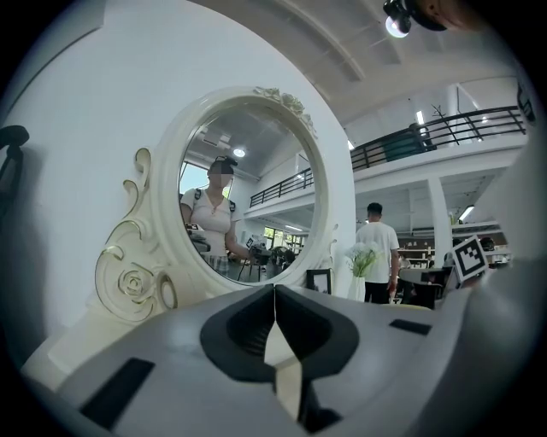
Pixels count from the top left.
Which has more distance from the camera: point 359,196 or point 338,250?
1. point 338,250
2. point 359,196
2
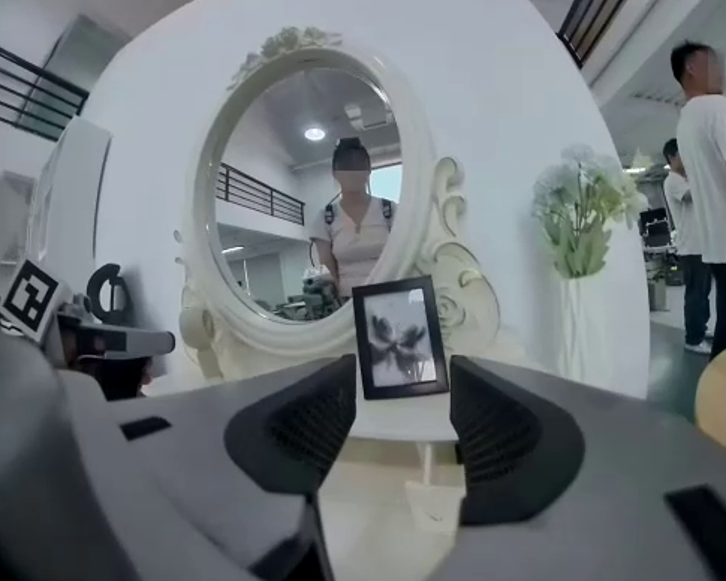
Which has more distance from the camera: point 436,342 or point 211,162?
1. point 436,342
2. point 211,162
2
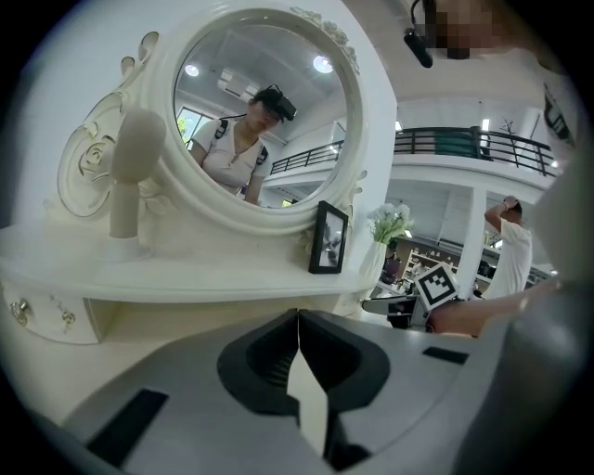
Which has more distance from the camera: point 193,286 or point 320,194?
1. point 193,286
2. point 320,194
2
